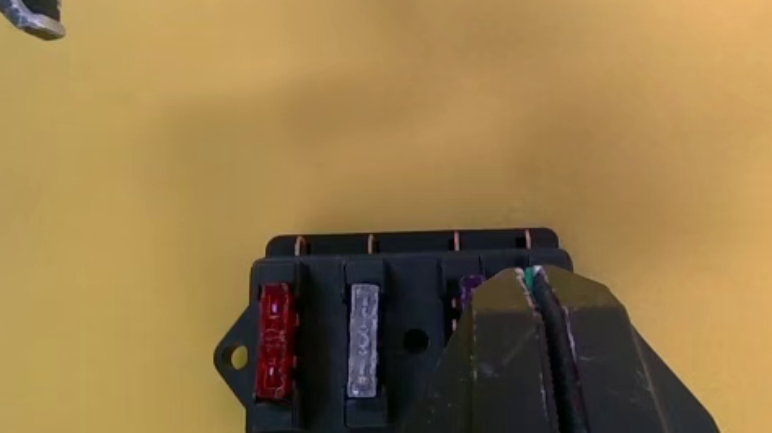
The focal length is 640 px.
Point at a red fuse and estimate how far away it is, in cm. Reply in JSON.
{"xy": [276, 326], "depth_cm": 12.1}
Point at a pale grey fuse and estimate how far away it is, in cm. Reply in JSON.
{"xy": [364, 293], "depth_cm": 12.6}
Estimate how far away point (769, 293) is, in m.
0.133
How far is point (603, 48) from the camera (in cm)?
15.6
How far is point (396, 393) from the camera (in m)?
0.123
